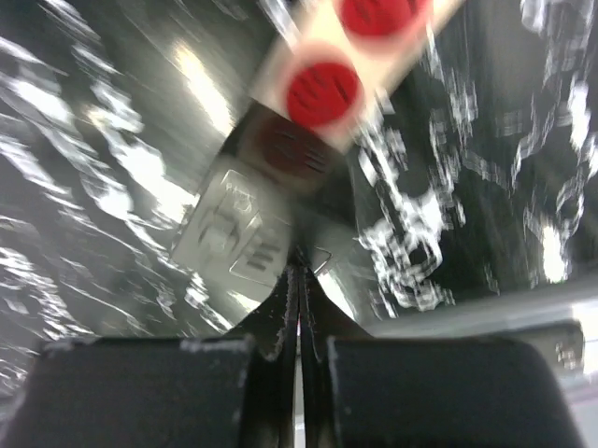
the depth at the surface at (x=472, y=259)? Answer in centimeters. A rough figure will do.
26 centimeters.
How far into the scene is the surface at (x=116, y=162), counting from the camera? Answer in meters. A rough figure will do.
0.23 meters.
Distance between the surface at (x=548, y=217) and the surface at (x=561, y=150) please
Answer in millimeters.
49 millimeters.
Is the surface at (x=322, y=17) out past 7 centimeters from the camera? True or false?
True.
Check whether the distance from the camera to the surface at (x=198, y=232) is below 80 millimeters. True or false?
False.
